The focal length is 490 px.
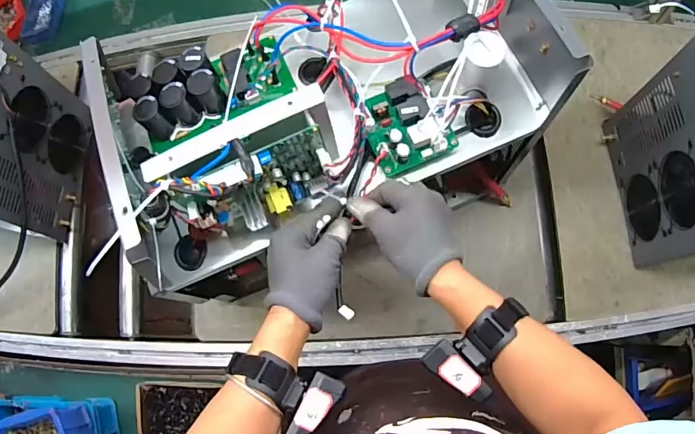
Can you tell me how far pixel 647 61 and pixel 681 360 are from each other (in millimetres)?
751

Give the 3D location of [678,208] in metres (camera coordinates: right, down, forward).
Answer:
(0.499, -0.013, 0.608)

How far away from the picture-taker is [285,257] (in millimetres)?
446

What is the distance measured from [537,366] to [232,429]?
0.837ft

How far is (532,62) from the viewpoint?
54.7cm

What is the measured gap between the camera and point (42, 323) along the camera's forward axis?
82.4 cm

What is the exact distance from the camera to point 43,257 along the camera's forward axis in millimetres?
852

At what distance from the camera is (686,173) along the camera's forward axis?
22.87 inches

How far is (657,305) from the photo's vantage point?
2.467ft

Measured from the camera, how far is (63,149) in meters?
0.810

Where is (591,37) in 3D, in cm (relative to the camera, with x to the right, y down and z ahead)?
(51.2, -37.7, 87.8)

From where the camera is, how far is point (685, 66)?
1.735 ft

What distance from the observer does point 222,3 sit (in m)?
0.948

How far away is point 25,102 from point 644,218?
106.3cm

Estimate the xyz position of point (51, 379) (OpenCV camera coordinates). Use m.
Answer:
(-0.575, 0.316, 0.776)
